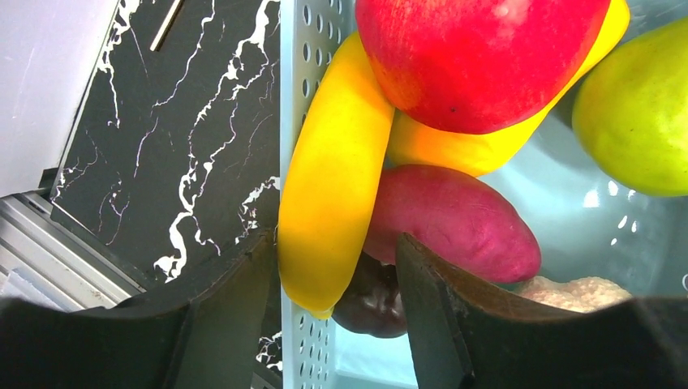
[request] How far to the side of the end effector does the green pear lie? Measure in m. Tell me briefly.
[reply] Looks like 0.117 meters right.
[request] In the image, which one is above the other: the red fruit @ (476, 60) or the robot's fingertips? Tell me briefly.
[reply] In the image, the red fruit @ (476, 60) is above the robot's fingertips.
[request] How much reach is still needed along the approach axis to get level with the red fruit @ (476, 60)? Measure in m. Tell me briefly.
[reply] 0.010 meters more.
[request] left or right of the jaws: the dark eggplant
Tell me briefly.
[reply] Right!
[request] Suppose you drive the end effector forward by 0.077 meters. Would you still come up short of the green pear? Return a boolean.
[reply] false
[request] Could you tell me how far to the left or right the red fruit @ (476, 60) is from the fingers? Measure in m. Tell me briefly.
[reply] Just about 0.041 meters right.
